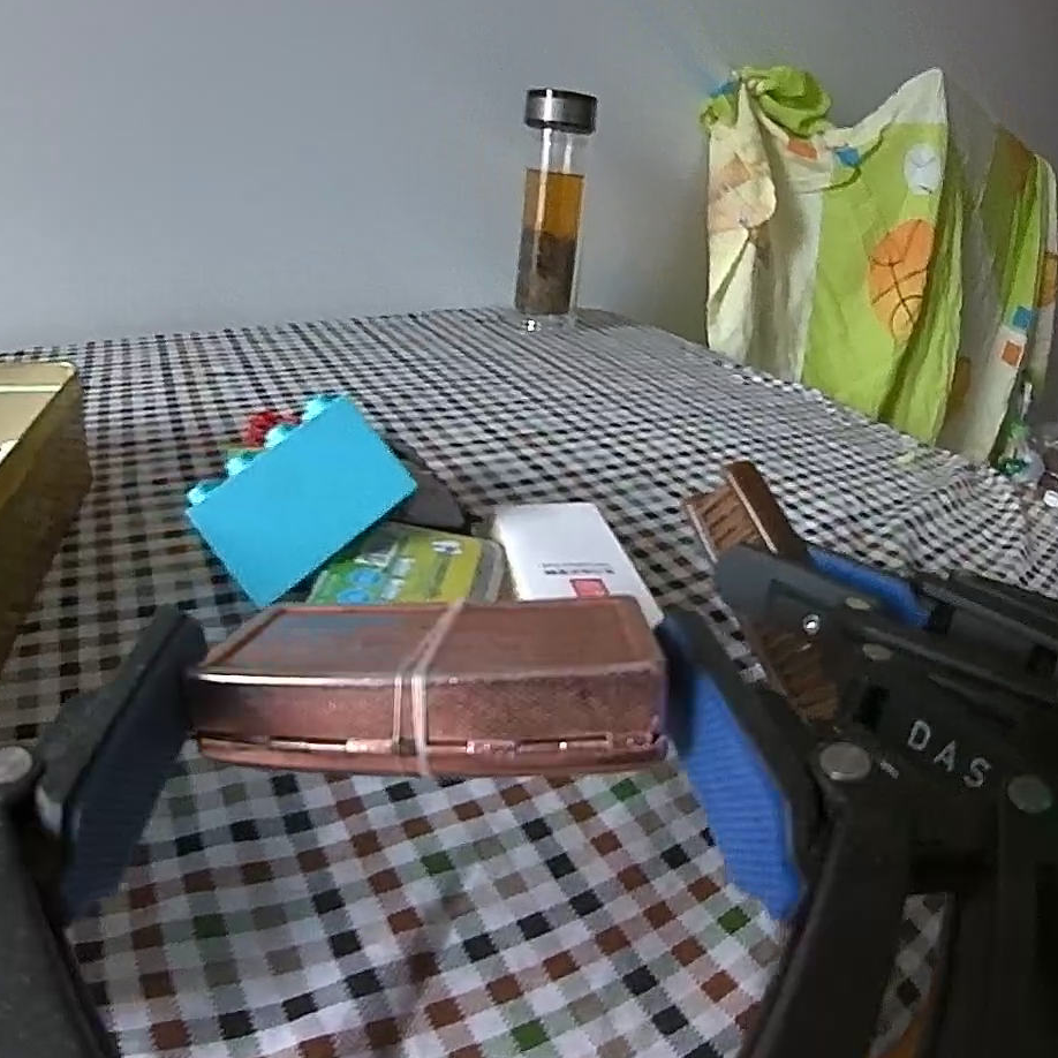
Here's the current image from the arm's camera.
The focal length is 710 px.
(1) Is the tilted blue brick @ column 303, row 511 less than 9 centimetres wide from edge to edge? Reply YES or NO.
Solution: YES.
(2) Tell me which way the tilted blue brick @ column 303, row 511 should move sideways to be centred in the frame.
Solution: Right.
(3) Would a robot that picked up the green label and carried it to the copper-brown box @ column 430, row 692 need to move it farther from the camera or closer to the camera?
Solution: Closer.
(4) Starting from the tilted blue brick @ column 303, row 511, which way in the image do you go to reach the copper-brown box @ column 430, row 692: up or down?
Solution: Down.
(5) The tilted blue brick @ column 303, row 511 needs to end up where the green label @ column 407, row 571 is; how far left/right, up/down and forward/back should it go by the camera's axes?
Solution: Right: 3.1 centimetres; down: 1.8 centimetres; forward: 0.1 centimetres.
